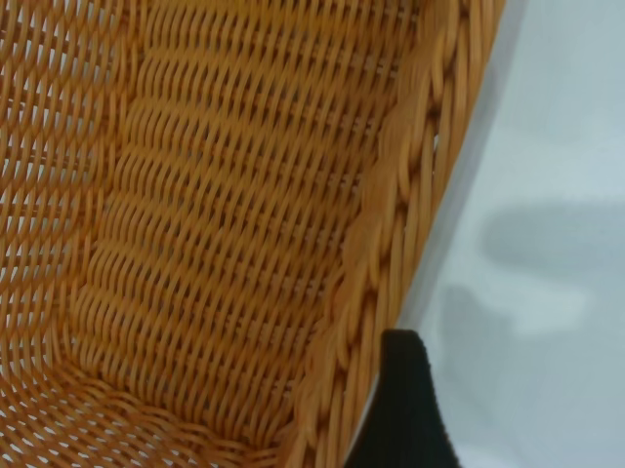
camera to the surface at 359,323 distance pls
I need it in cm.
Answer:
about 16.4 centimeters
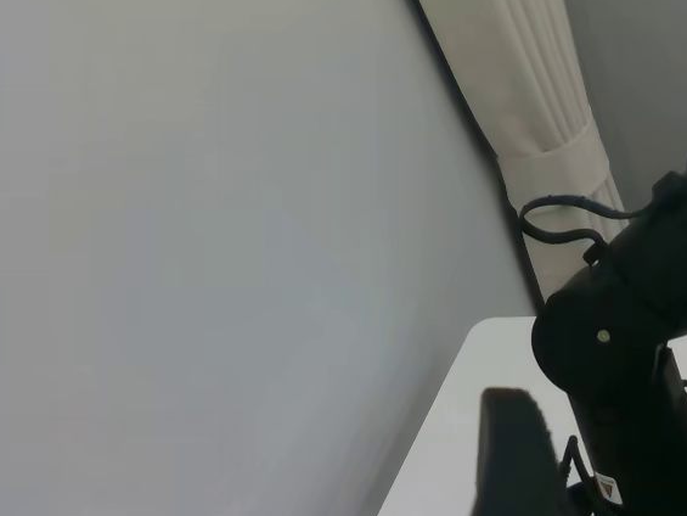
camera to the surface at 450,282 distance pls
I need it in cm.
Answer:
about 99.8 centimeters
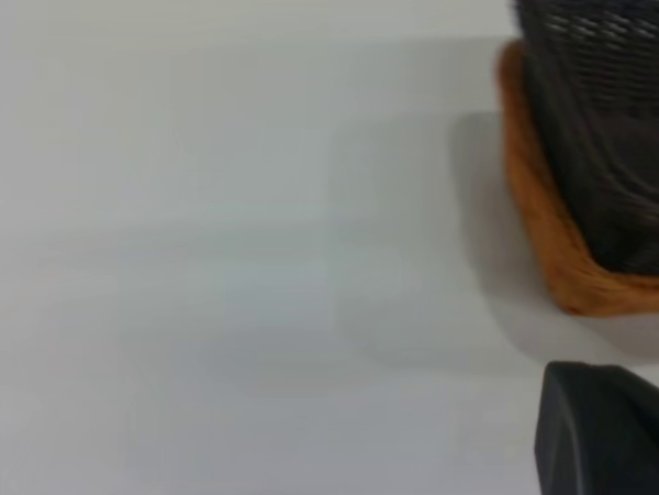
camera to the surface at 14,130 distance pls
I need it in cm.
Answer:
about 49.4 centimeters
